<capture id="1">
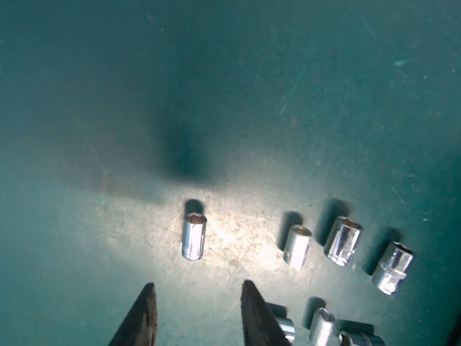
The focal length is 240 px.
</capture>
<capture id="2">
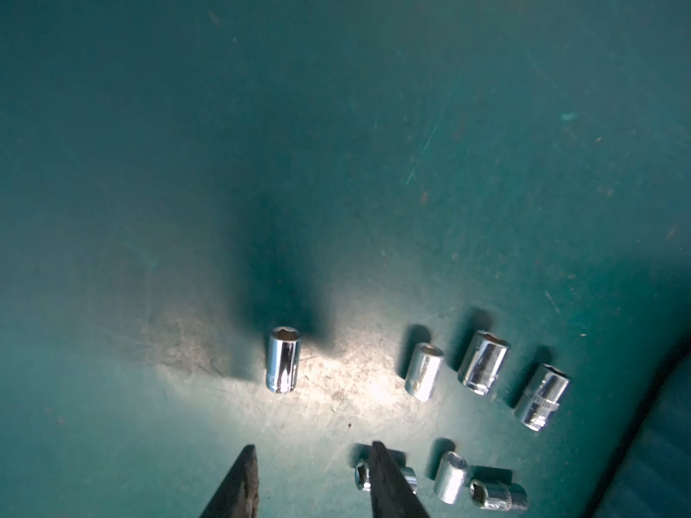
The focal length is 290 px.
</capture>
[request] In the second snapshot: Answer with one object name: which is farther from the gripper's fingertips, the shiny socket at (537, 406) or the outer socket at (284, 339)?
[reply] the shiny socket
